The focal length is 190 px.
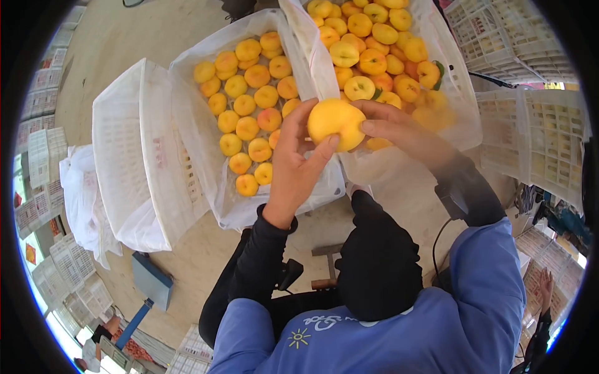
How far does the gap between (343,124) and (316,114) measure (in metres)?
0.034

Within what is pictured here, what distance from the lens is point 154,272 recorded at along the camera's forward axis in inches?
29.20

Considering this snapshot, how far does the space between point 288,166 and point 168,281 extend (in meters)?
1.060

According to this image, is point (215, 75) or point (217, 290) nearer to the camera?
point (217, 290)

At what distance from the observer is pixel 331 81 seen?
11.38 inches

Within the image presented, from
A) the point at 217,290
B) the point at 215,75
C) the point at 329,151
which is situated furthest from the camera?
the point at 215,75

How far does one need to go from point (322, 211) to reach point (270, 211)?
0.448m

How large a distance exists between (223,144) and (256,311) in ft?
1.556

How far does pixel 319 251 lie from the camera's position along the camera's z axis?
68.1cm

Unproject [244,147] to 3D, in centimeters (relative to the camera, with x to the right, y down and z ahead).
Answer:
(-19.1, -11.7, 57.3)

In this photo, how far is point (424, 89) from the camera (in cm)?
42.5

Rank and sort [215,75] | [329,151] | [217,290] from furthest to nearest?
1. [215,75]
2. [217,290]
3. [329,151]

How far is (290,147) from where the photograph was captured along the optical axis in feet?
0.740

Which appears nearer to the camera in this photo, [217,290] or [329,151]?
[329,151]

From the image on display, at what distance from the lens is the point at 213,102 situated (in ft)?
1.665

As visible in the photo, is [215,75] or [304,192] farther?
[215,75]

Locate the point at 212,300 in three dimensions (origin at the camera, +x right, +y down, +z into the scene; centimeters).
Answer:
(-20.0, 25.0, 32.5)

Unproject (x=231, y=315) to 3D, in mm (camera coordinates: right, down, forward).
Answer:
(-112, 198, 225)

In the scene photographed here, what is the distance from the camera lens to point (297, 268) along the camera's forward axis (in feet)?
1.070

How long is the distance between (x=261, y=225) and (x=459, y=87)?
1.617 ft

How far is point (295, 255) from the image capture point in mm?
713

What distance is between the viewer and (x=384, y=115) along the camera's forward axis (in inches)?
8.76

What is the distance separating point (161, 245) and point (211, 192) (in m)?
0.213
